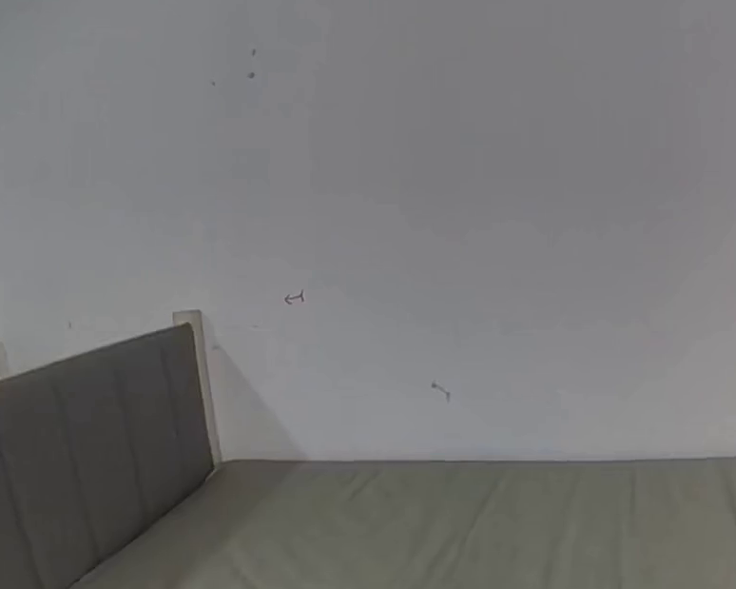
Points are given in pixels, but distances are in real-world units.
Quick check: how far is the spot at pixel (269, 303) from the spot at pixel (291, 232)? around 0.17 m
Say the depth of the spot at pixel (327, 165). around 1.23 m
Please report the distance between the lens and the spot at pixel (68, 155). around 1.40 m
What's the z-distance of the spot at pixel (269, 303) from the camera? around 1.29 m
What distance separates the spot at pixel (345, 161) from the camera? around 1.21 m
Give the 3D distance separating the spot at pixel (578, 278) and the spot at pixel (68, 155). around 1.39 m
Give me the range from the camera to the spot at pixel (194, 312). around 1.32 m
